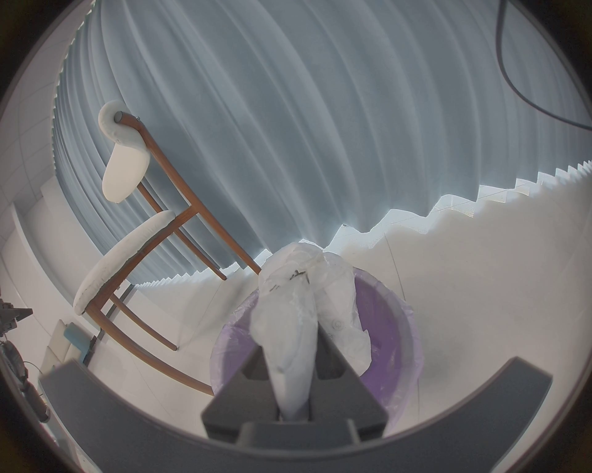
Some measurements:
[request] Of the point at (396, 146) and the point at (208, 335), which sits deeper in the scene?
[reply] The point at (208, 335)
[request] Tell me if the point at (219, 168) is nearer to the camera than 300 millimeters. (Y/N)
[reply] N
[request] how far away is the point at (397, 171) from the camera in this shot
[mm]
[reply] About 422 millimeters
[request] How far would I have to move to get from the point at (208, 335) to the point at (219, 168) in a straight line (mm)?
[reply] About 648 millimeters
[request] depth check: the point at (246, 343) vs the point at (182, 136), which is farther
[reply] The point at (182, 136)
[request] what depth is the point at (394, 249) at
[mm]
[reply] About 437 millimeters
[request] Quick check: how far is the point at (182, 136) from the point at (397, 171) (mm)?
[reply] About 760 millimeters
